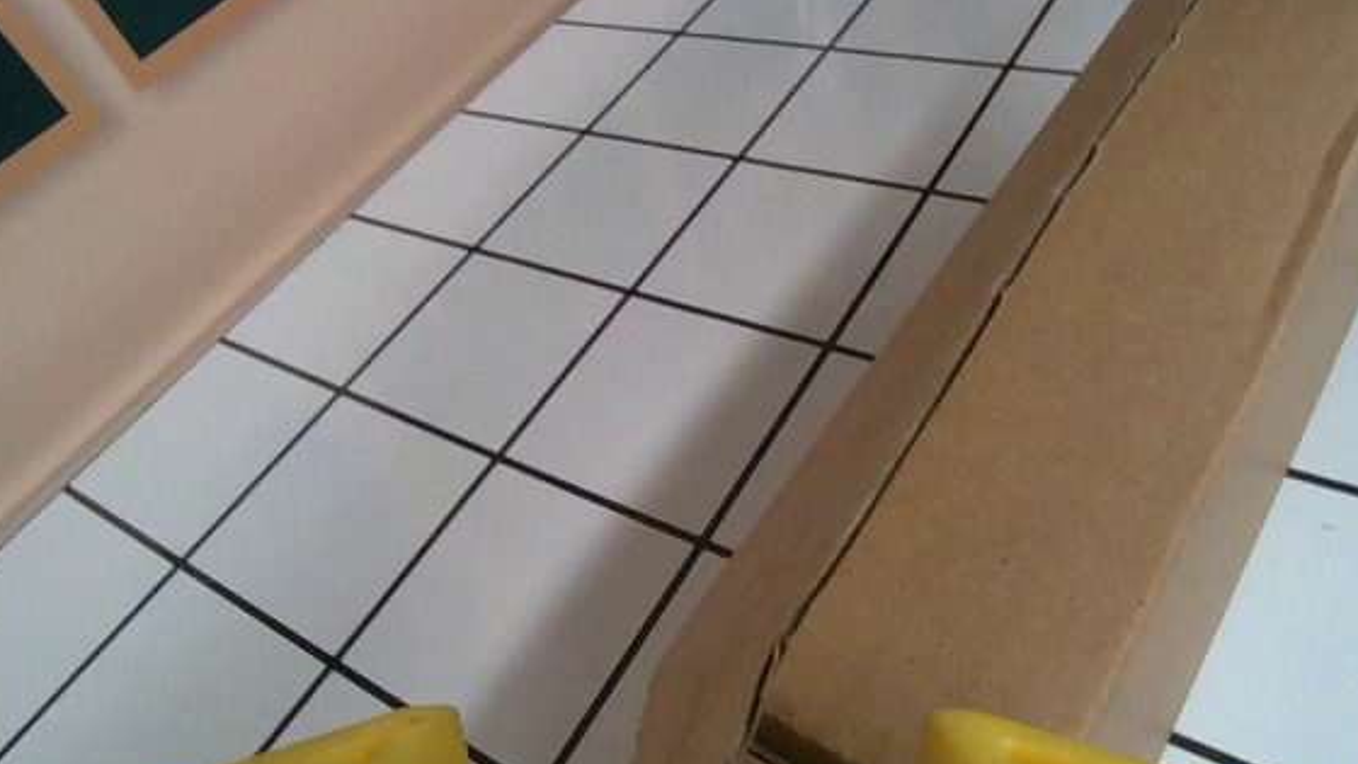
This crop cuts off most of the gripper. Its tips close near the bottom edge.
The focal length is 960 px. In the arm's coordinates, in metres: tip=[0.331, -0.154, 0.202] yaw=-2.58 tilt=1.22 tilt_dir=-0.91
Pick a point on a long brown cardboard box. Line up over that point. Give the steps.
Long brown cardboard box: at (1119, 355)
Where the gripper would land: below the picture
Error right in the picture ≈ 0.061 m
Error up in the picture ≈ 0.069 m
Picture right, in the arm's axes = (cos(yaw), sin(yaw)) = (cos(-2.58), sin(-2.58)) = (-0.846, -0.533)
Picture up, in the arm's axes = (-sin(yaw), cos(yaw)) = (0.533, -0.846)
Move = error right * picture right + error up * picture up = 0.061 * (-0.846, -0.533) + 0.069 * (0.533, -0.846) = (-0.015, -0.091) m
Goal = tip + move = (0.331, -0.154) + (-0.015, -0.091) = (0.316, -0.245) m
Length of the move = sqrt((-0.015)^2 + (-0.091)^2) = 0.092 m
Lined up before moving (within 0.02 m)? 0.092 >= 0.02, so no
